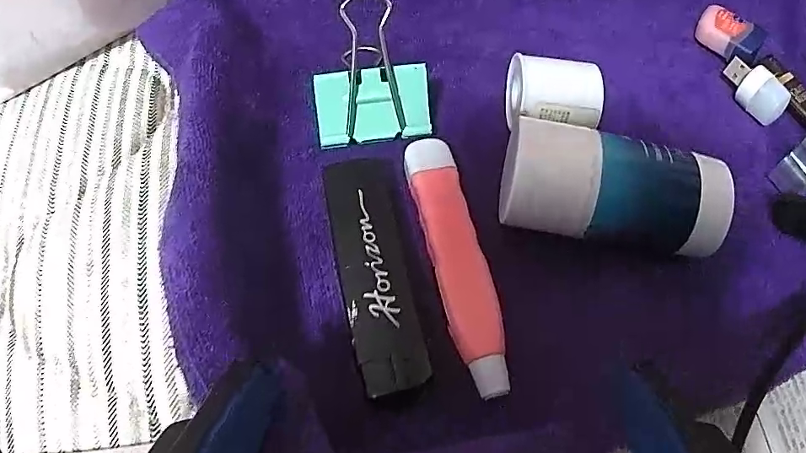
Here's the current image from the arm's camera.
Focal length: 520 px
### Which would survive longer if the image were gradually cropped from the left: the white roll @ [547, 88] or the green binder clip?
the white roll

### Suppose the white roll gets nudged to the right in the picture; would it end up more centred?
no

